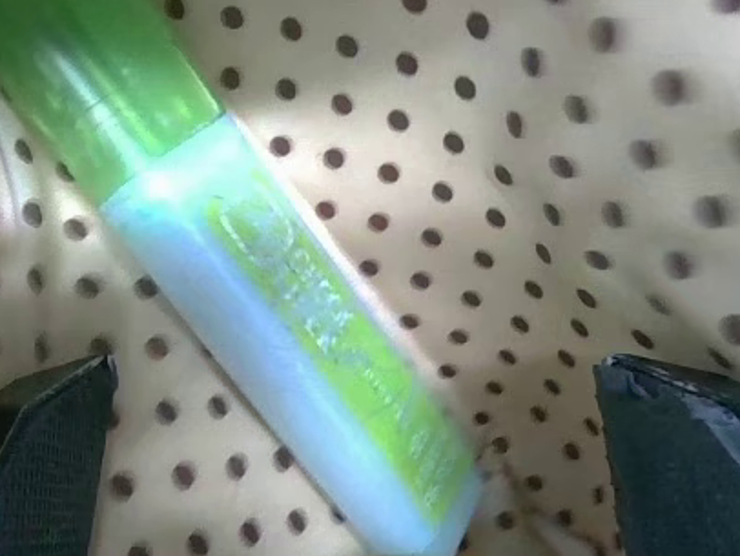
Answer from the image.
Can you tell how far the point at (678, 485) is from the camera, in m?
Maybe 0.077 m.
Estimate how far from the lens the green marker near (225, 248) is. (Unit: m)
0.100 m.
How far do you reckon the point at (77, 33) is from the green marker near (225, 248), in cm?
3.3 cm or so.
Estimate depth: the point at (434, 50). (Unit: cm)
Looks like 10.8 cm.
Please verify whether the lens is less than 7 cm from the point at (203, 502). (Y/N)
N
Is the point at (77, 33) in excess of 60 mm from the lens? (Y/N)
Y
